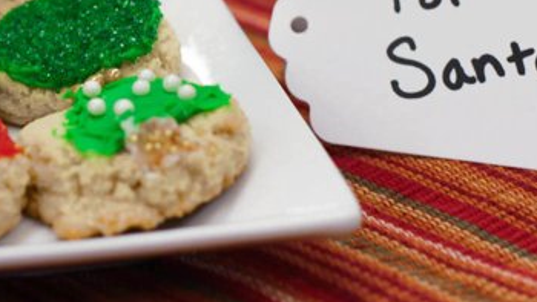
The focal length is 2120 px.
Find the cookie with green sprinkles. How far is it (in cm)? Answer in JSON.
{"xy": [134, 154], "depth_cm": 43.1}
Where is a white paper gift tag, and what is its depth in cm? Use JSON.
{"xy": [454, 48], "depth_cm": 47.8}
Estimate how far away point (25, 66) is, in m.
0.478
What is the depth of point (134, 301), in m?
0.429
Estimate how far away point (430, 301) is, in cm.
42.7
